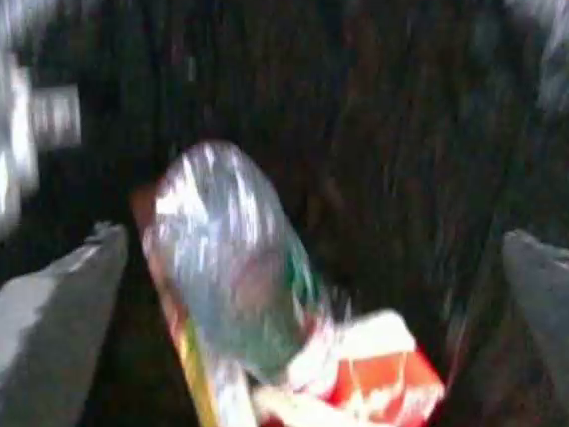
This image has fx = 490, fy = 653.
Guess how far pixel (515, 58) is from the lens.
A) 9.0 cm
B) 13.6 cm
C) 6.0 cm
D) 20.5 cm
D) 20.5 cm
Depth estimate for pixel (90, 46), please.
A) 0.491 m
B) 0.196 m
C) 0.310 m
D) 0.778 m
B) 0.196 m
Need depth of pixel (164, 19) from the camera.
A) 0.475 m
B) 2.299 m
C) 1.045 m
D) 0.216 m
D) 0.216 m
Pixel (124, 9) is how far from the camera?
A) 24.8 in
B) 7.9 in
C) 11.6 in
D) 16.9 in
B) 7.9 in
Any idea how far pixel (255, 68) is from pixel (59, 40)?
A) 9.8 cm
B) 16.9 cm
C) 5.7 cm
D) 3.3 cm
A) 9.8 cm
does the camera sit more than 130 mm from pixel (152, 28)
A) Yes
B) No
A) Yes
